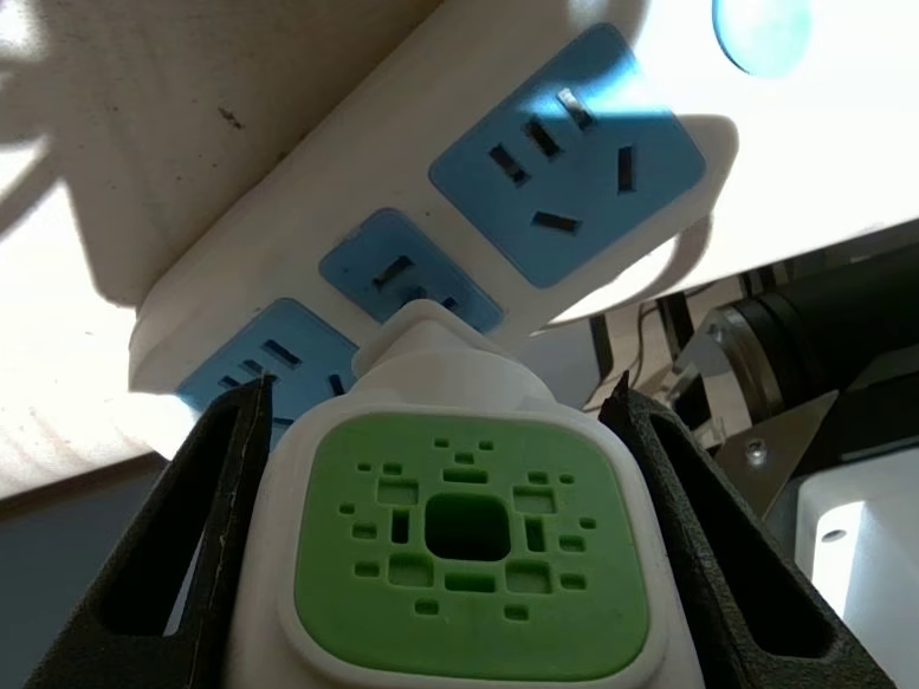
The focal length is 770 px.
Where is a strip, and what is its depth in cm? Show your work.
Pixel: (441, 223)
Endpoints: (130, 356), (607, 107)
Apparent size = √((607 − 130)² + (356 − 107)²) = 538 px
True size ≈ 10.3 cm
Depth = focal length × true size ÷ apparent size = 770 × 10.3 ÷ 538 = 14.7 cm
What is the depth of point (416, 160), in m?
0.128
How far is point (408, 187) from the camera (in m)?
0.130
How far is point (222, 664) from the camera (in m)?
0.077
